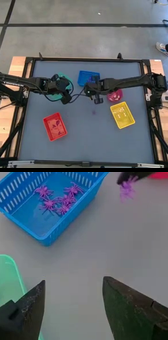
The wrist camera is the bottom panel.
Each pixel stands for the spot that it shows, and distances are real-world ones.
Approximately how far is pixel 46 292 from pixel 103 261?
91mm

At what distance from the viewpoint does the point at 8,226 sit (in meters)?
0.282

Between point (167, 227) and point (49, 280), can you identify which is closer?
point (49, 280)

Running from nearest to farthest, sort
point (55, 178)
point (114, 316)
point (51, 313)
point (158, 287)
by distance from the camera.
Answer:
point (114, 316) < point (51, 313) < point (158, 287) < point (55, 178)

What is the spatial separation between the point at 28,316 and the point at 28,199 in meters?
0.275

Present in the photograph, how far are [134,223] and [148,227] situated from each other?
21mm

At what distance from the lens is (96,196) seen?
0.315m

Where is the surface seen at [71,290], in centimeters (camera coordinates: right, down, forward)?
(-1.7, 4.7, 25.3)

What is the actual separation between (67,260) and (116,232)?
8.6 centimetres

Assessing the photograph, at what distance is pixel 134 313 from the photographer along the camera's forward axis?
2.96 inches

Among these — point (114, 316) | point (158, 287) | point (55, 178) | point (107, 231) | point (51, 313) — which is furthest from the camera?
point (55, 178)

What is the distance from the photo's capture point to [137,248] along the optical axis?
0.284m

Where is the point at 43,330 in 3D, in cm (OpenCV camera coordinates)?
(-5.2, 9.5, 23.1)

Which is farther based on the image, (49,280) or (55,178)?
(55,178)

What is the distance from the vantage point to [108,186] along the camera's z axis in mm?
326

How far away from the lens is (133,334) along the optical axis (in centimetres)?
7.6

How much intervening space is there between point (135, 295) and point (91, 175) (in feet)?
0.832

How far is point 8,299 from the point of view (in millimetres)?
238

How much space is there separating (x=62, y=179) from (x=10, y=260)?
0.191 meters

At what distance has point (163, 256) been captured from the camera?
283mm

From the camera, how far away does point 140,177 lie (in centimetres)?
21.7

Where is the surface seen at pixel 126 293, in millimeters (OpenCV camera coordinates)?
(18, 16, 86)

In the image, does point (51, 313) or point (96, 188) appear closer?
point (51, 313)
